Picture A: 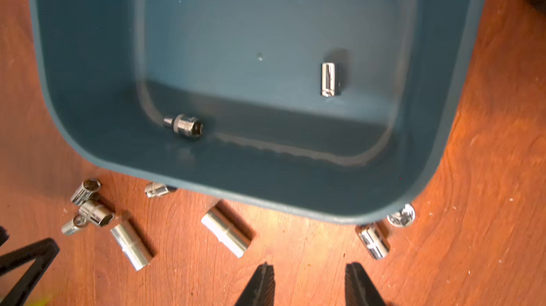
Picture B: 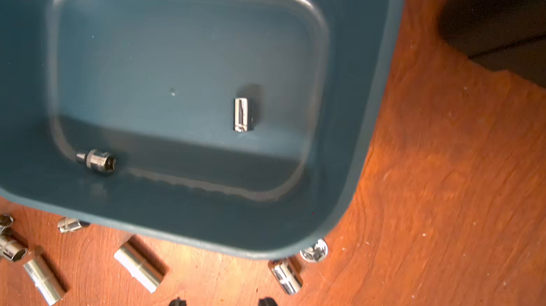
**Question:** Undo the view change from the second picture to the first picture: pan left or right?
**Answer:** right

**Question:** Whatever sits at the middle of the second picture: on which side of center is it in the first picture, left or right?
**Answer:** right

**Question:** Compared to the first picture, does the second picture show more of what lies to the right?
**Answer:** yes

